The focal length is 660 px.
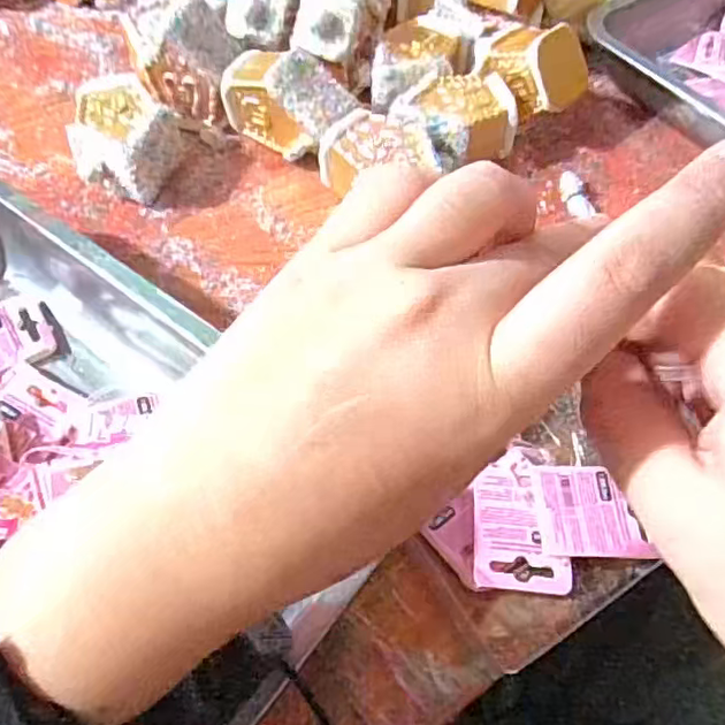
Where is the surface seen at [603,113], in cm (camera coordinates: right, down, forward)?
(18.6, -19.2, 51.3)

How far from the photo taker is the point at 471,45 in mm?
501

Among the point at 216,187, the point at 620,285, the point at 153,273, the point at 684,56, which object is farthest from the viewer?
the point at 684,56

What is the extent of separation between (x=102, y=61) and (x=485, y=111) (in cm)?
32.2

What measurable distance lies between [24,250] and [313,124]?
19.5 centimetres

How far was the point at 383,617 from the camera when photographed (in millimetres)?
308

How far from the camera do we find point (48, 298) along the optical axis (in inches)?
15.61

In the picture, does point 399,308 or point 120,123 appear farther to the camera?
point 120,123

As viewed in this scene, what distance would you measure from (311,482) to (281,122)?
0.36 m

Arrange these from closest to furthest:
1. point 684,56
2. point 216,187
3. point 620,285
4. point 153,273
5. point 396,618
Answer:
point 620,285, point 396,618, point 153,273, point 216,187, point 684,56

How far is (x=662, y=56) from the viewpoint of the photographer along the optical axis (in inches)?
21.74

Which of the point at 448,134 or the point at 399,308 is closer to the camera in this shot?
the point at 399,308

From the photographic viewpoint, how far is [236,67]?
452 mm

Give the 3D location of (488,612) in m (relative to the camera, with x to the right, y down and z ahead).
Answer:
(0.059, 0.117, 0.310)

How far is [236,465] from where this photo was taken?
0.15 m

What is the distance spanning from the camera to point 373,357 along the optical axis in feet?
0.48

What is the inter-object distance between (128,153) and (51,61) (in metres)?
0.20

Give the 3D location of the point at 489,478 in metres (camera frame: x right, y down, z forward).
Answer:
(0.063, 0.058, 0.331)

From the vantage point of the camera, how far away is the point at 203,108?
482 millimetres

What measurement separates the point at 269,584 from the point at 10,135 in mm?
471

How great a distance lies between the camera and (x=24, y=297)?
1.300ft

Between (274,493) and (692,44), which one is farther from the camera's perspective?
(692,44)
